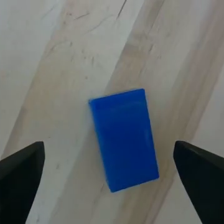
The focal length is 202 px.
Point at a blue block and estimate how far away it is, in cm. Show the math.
Position in the image: (124, 139)
Edges: (116, 94), (136, 185)
Apparent size = sqrt((136 - 116)^2 + (185 - 94)^2) = 93 px
Actual size ≈ 6.0 cm
Depth = focal length * actual size / apparent size = 202 * 6.0 / 93 = 13.0 cm
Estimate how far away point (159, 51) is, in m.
0.136
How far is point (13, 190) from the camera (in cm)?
7.2
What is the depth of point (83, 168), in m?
0.139
